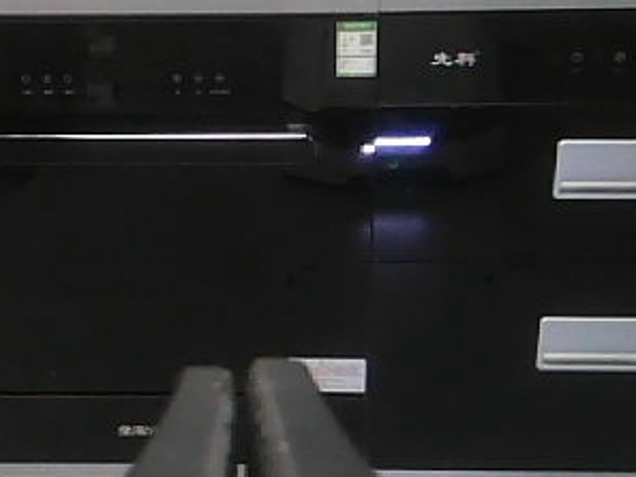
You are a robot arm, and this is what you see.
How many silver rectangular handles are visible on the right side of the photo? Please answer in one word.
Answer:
Two
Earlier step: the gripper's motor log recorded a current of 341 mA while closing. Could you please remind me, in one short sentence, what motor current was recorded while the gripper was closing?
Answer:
The recorded motor current was 341 mA.
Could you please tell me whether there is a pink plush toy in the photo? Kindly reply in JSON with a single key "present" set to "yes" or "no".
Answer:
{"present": "no"}
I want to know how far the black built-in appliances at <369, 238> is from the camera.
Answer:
around 1.28 meters
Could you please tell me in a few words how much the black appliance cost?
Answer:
Can't tell from the photo.
